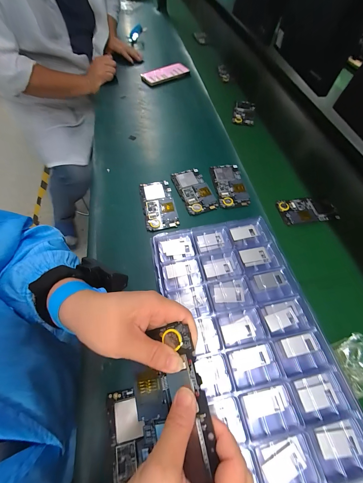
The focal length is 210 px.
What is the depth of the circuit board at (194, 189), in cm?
46.6
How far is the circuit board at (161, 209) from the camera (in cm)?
44.9
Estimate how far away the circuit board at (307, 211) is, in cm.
45.8
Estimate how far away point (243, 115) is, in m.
0.643
